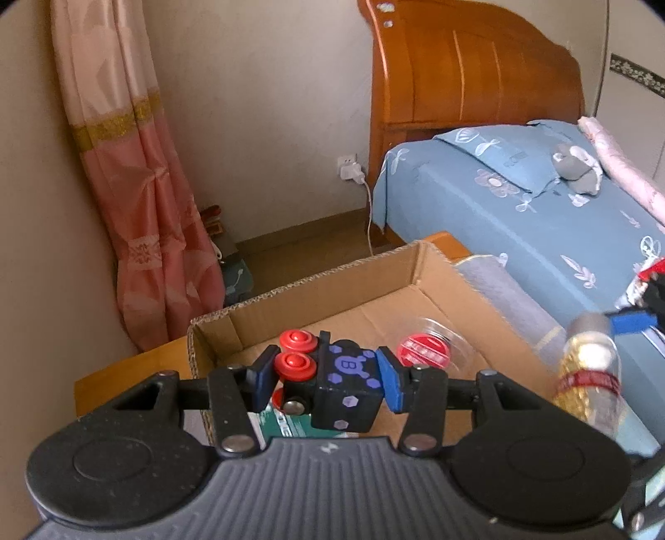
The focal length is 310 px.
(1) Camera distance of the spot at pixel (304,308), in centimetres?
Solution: Maybe 29.8 centimetres.
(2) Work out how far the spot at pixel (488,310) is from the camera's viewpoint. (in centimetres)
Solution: Around 25.0 centimetres.
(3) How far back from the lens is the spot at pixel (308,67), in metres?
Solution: Maybe 0.858 metres.
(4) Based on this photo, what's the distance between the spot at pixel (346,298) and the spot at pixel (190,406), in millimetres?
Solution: Straight line: 236 millimetres.
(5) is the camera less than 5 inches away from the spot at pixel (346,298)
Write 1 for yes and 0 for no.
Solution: 0
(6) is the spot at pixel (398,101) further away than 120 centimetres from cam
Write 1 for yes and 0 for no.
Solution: 0
